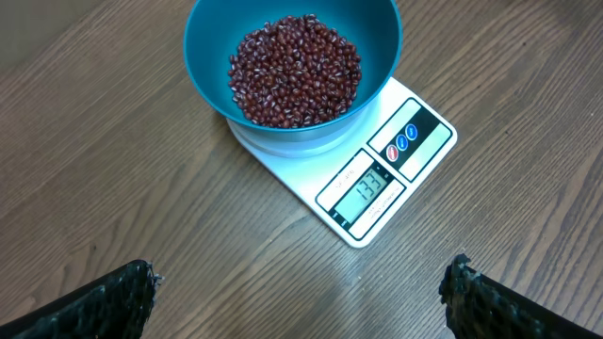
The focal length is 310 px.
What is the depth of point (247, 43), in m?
0.291
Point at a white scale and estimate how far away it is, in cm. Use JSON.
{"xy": [354, 170], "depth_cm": 28.1}
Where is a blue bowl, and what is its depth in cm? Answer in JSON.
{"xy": [222, 19], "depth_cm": 27.1}
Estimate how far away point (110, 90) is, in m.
0.346
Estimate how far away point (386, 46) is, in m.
0.247
